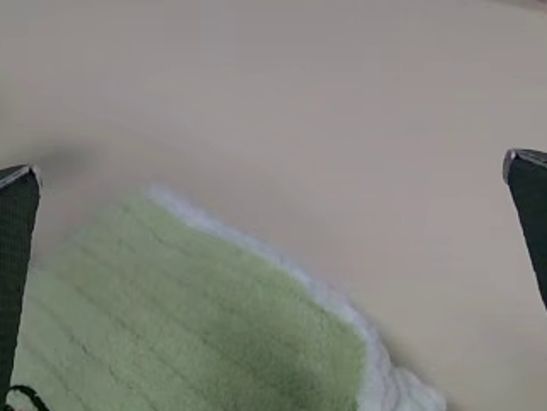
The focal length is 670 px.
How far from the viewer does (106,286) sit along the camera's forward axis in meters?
0.250

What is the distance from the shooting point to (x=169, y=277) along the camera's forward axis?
25.2 cm

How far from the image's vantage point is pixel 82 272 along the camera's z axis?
0.844ft

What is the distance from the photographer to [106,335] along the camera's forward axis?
230 millimetres

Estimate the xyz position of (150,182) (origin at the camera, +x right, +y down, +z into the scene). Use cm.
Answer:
(-5.9, -1.1, 31.6)

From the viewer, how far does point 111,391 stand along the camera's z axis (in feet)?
0.696

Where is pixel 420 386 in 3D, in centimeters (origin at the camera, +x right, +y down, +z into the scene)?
(4.3, 5.3, 20.9)

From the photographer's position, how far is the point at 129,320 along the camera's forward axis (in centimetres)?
23.6

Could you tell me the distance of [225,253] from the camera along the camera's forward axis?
25.5 centimetres

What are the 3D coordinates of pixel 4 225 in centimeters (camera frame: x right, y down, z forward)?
(-3.4, 0.3, 8.3)

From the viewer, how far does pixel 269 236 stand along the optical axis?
27.7cm

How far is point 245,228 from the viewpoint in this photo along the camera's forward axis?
0.284 meters
